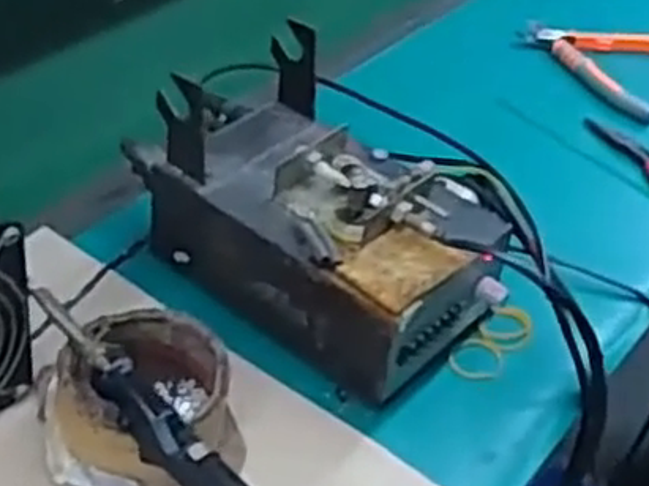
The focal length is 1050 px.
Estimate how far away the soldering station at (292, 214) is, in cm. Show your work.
Endpoints: (172, 74), (450, 349)
True size ≈ 22.9 cm
Apparent size = √((450 − 172)² + (349 − 74)²) = 391 px
Depth = focal length × true size ÷ apparent size = 1050 × 22.9 ÷ 391 = 61.5 cm
